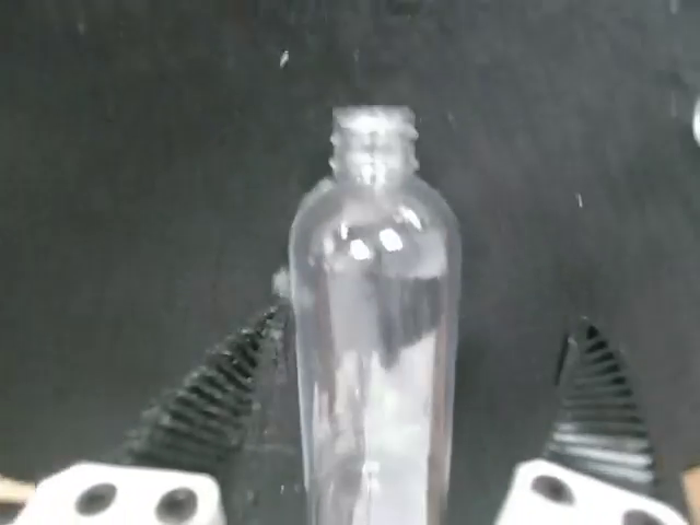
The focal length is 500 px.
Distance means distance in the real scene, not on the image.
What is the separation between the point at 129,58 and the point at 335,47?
0.171 ft

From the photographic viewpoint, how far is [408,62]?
0.13 meters

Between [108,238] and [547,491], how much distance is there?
12.3cm

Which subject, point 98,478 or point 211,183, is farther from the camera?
point 211,183

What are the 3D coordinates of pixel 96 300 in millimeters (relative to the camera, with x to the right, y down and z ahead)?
(-72, 12, 144)

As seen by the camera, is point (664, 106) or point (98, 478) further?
point (664, 106)

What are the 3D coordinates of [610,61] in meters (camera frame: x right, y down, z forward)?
(0.072, -0.053, 0.134)

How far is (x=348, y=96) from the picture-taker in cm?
13.2

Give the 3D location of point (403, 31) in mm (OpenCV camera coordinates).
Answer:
(15, -58, 128)

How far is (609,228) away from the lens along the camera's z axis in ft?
0.48

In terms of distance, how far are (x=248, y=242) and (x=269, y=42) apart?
5.3 cm

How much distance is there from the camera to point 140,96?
0.421 feet

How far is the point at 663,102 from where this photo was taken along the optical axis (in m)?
0.14

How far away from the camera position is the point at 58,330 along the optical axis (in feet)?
0.48

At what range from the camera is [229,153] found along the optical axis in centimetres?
13.4

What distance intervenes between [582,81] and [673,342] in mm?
91

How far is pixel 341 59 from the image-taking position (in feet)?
0.42

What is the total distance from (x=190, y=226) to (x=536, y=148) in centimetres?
9.9

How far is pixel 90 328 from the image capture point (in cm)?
14.7

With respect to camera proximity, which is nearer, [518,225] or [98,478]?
[98,478]

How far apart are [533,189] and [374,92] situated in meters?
0.05
